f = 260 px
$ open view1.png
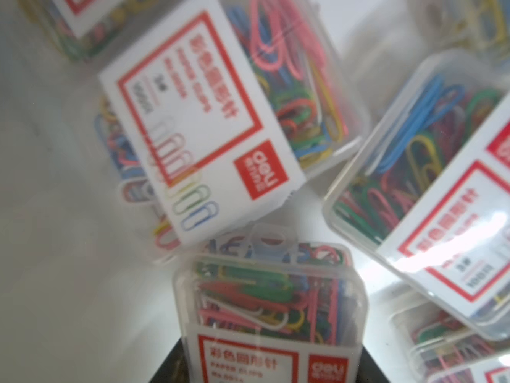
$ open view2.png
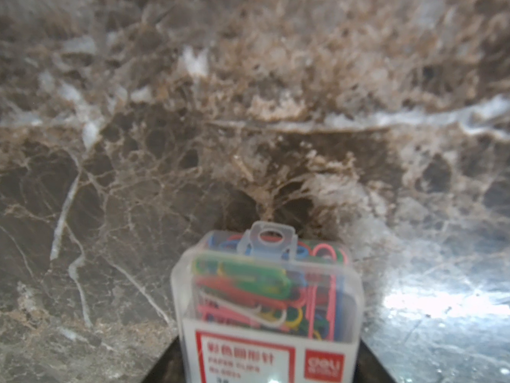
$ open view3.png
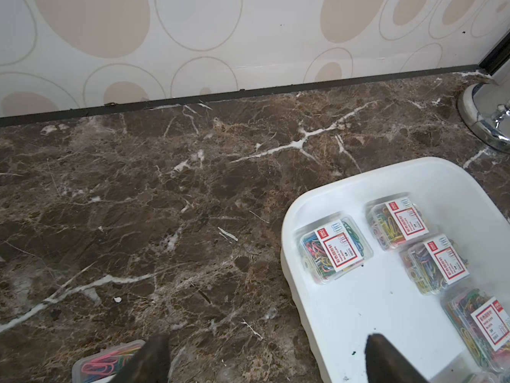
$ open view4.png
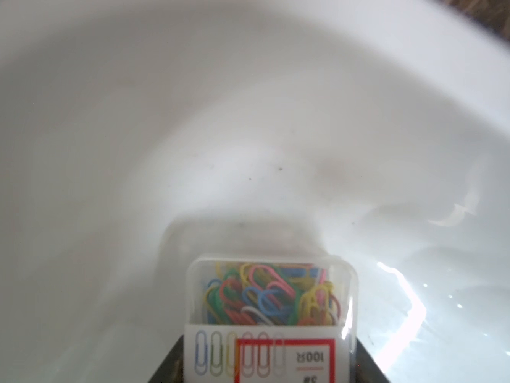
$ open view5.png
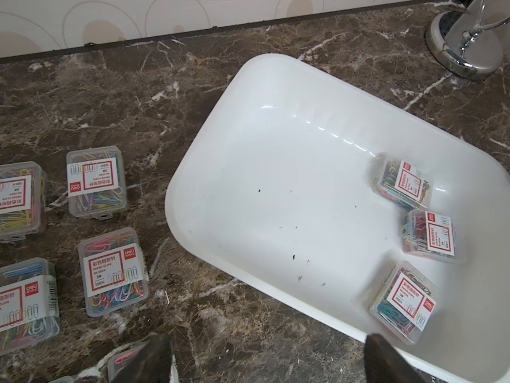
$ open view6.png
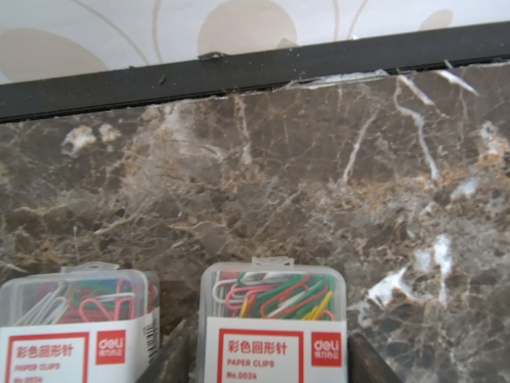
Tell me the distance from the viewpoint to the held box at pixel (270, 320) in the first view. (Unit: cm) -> The distance between the camera and the held box at pixel (270, 320) in the first view comes out to 7 cm.
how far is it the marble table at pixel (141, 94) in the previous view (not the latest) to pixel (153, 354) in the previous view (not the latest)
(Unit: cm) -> The estimated distance from pixel (153, 354) in the previous view (not the latest) to the marble table at pixel (141, 94) in the previous view (not the latest) is 35 cm.
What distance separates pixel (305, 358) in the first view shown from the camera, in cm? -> The estimated depth of pixel (305, 358) in the first view shown from the camera is 7 cm.
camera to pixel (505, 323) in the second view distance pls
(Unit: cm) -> The range from the camera to pixel (505, 323) in the second view is 8 cm.
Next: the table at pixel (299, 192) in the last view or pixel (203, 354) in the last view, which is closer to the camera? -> When the table at pixel (299, 192) in the last view and pixel (203, 354) in the last view are compared by distance to the camera, the closer is pixel (203, 354) in the last view.
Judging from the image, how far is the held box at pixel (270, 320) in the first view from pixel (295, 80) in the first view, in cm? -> The segment joining the held box at pixel (270, 320) in the first view and pixel (295, 80) in the first view has a length of 6 cm.
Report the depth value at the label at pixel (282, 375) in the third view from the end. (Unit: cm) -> The label at pixel (282, 375) in the third view from the end lies at roughly 7 cm from the camera.
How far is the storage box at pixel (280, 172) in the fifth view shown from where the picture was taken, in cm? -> Looking through the camera, the storage box at pixel (280, 172) in the fifth view shown is about 33 cm away.
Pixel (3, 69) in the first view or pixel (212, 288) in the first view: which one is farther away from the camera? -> Between pixel (3, 69) in the first view and pixel (212, 288) in the first view, the object deeper in the scene is pixel (3, 69) in the first view.
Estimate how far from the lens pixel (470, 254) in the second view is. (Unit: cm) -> The camera is separated from pixel (470, 254) in the second view by 7 cm.
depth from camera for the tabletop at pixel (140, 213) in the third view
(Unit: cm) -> Along the camera's viewing axis, the tabletop at pixel (140, 213) in the third view is 28 cm out.
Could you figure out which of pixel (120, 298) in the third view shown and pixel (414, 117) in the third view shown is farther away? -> Comparing how far pixel (120, 298) in the third view shown and pixel (414, 117) in the third view shown are from the camera, the farther is pixel (414, 117) in the third view shown.
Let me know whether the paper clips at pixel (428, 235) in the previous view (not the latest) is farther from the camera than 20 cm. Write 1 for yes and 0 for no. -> 1
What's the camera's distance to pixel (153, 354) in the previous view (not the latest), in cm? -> Measured from the camera, pixel (153, 354) in the previous view (not the latest) is 8 cm away.
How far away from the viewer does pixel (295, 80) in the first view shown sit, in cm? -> In camera coordinates, pixel (295, 80) in the first view shown has a depth of 6 cm.
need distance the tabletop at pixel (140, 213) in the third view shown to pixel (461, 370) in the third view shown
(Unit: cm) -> As the crow flies, the tabletop at pixel (140, 213) in the third view shown to pixel (461, 370) in the third view shown is 37 cm.
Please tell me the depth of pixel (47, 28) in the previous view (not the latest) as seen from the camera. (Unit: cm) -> The distance from the camera to pixel (47, 28) in the previous view (not the latest) is 37 cm.
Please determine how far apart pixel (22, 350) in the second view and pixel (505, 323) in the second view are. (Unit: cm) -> Going straight from pixel (22, 350) in the second view to pixel (505, 323) in the second view covers 22 cm.
